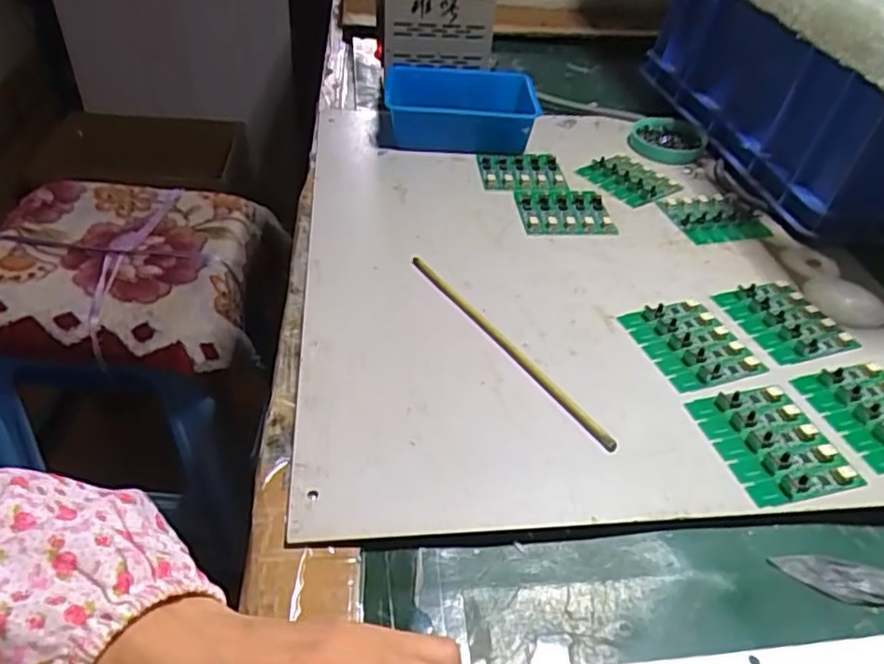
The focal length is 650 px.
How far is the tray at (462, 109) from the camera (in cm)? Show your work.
Edge pixels: (384, 103), (541, 112)
Real size: about 14.2 cm
Size in pixels = sqrt((541 - 384)^2 + (112 - 103)^2) = 157 px
Depth = focal length * real size / size in pixels = 650 * 14.2 / 157 = 58.8 cm
